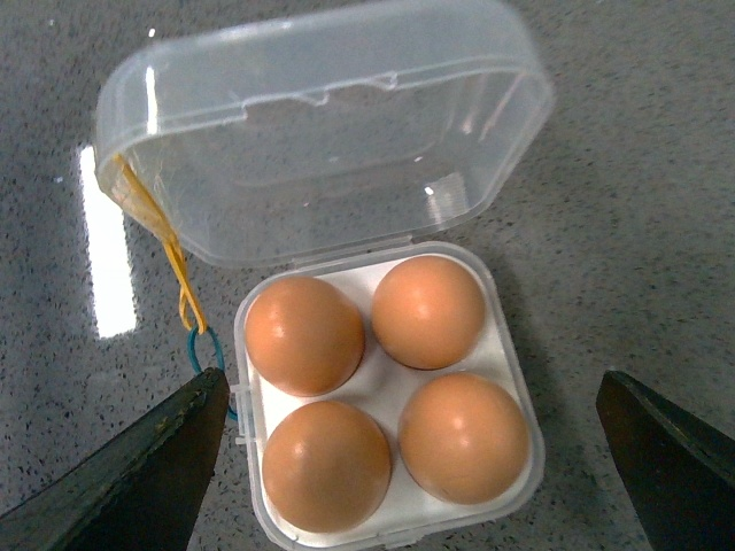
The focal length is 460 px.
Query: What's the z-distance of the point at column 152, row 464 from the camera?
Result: 7cm or so.
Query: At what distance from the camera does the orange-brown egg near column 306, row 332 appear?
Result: Roughly 15cm.
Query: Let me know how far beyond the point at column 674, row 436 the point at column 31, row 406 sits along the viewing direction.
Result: I'd say 12cm.
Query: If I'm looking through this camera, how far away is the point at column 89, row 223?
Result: 23cm or so.
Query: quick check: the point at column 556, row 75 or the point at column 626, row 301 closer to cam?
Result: Pretty sure it's the point at column 626, row 301.
